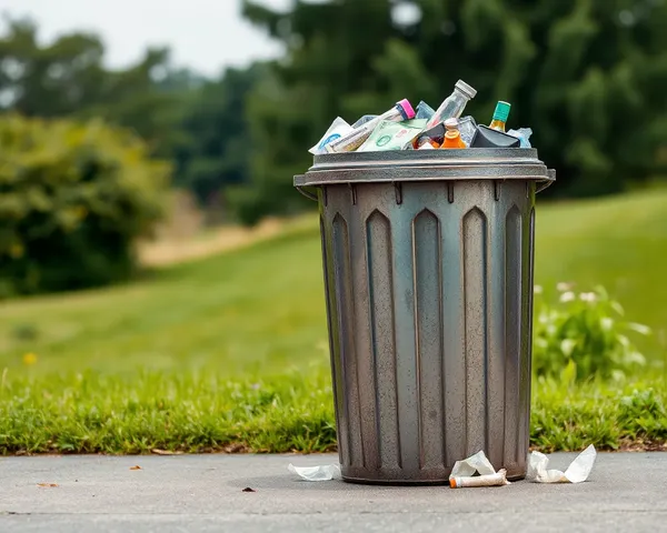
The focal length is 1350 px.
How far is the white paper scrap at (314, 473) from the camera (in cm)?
505.5
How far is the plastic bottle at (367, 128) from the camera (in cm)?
488.7
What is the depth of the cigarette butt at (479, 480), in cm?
464.1
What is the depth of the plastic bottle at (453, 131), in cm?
468.8
